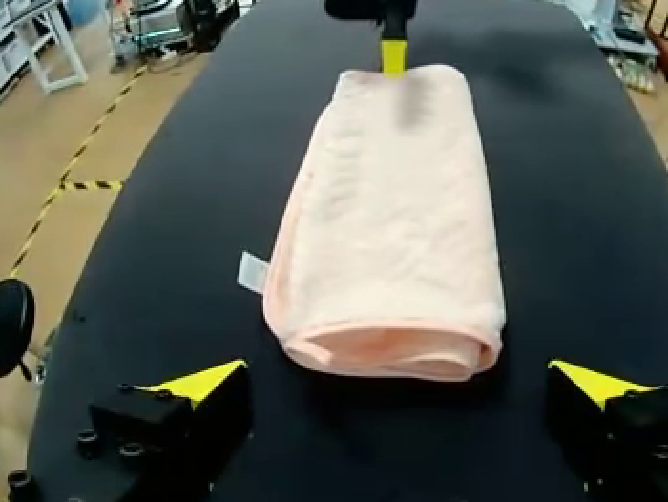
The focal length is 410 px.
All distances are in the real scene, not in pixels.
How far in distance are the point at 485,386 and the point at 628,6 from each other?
125.97 inches

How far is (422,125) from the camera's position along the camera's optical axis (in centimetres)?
39.4

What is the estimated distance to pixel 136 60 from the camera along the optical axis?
2311 millimetres

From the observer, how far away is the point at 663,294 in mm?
289

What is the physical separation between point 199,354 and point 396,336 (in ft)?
0.586

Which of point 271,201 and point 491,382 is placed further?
point 271,201

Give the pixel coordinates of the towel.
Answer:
[394,222]

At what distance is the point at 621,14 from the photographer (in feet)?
5.508

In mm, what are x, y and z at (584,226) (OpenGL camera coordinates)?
(247, 21, -346)

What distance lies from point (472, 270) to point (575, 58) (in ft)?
1.563

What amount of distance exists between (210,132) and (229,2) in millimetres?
2395

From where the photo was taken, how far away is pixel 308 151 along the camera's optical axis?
1.353 feet

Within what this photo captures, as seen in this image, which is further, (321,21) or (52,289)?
(52,289)

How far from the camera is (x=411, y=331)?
25.9 cm

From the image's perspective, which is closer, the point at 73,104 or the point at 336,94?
the point at 336,94

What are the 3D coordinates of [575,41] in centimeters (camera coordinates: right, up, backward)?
(40.9, 36.1, -53.8)

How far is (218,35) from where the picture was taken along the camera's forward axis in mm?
2231

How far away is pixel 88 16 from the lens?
3085mm
